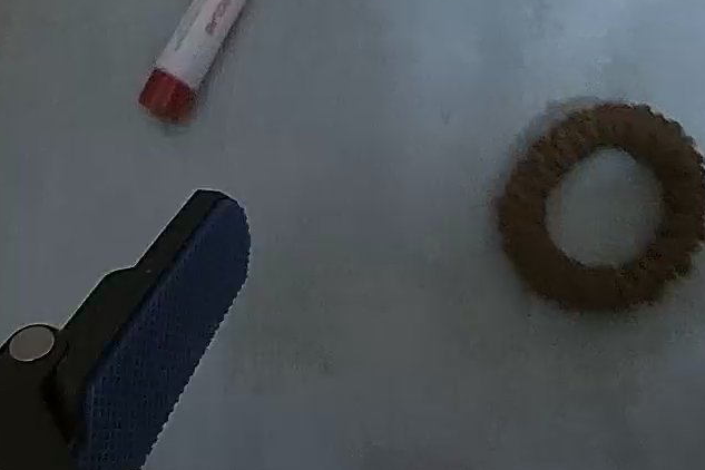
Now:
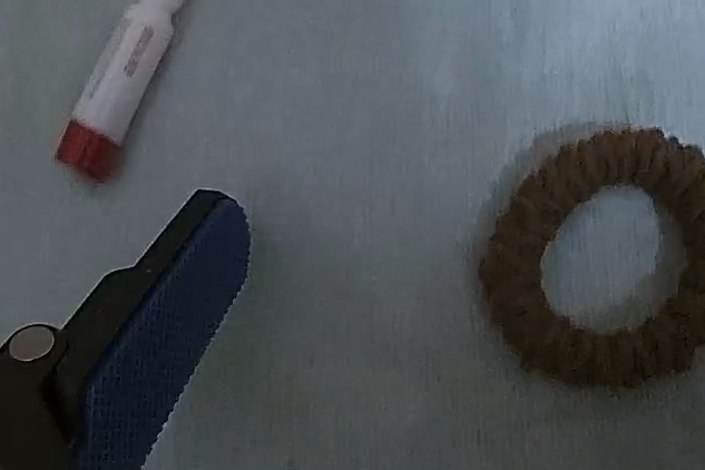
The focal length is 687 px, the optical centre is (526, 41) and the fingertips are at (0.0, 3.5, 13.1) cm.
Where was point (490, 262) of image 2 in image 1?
[505, 202]
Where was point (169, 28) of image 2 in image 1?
out of view
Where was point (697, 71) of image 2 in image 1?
[683, 63]
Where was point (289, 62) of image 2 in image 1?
[345, 33]
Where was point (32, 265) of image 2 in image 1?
[106, 196]
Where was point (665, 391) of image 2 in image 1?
[639, 319]
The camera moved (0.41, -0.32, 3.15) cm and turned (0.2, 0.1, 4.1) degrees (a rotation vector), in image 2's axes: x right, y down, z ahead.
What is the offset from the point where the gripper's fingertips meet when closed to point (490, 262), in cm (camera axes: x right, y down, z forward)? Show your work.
Match in image 1: (505, 202)
Lens distortion: too large to triangulate
Estimated depth: about 12.4 cm
Right of the camera = (x - centre x) * depth / focal length = (490 - 526) * 12.4 / 687 = -0.6 cm
Down from the camera = (y - centre y) * depth / focal length = (262 - 41) * 12.4 / 687 = 4.0 cm
Offset = (right, down, depth) - fingertips = (-0.6, 4.0, 12.4) - (0.0, 3.5, 13.1) = (-0.6, 0.5, -0.7) cm
If I closed now, would that point be between the fingertips? yes
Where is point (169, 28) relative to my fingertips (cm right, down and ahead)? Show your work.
Match in image 1: out of view, so can't triangulate
Estimated depth: about 14.1 cm
Right of the camera: about -8.1 cm
Down from the camera: about -0.3 cm
Offset = (right, down, depth) - fingertips = (-8.1, -0.3, 14.1) - (0.0, 3.5, 13.1) = (-8.1, -3.8, 1.0) cm
If I closed now, would that point be between the fingertips? no
